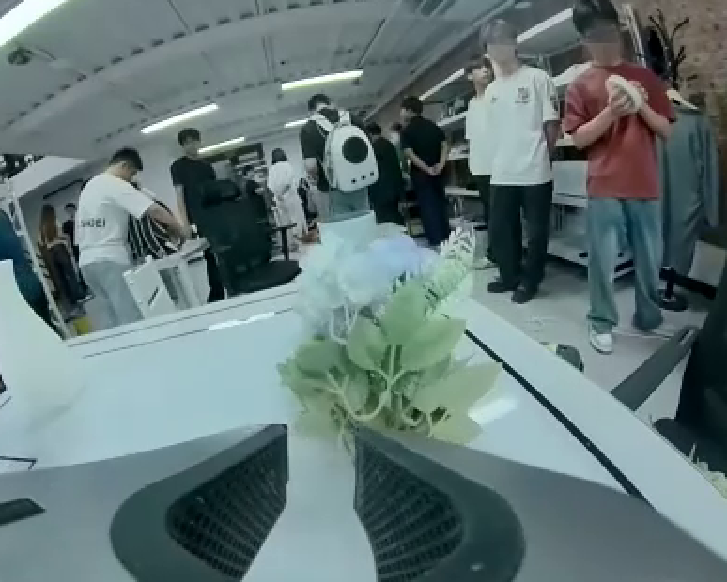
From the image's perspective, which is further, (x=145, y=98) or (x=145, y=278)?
(x=145, y=98)

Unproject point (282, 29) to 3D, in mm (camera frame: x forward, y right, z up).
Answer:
(2227, -738, 2730)

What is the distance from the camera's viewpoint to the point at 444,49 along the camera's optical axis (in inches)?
119.81

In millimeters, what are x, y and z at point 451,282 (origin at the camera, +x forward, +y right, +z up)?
(177, 55, 5)

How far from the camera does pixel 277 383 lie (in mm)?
265

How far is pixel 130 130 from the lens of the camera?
3309mm

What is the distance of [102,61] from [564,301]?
4.463 metres

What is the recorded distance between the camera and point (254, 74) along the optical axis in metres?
3.321

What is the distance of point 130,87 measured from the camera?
7.558 ft

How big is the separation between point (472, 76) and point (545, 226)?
1167mm

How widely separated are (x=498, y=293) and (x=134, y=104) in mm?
4879

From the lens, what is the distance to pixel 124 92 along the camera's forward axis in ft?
7.718

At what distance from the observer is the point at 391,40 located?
120.84 inches

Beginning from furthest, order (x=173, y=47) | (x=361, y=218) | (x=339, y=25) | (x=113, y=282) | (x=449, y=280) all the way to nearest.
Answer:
1. (x=339, y=25)
2. (x=173, y=47)
3. (x=113, y=282)
4. (x=361, y=218)
5. (x=449, y=280)

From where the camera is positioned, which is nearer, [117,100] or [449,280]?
[449,280]

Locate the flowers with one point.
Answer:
(389, 336)

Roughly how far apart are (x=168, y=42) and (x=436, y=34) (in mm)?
3247

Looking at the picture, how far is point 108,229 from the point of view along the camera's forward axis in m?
1.317
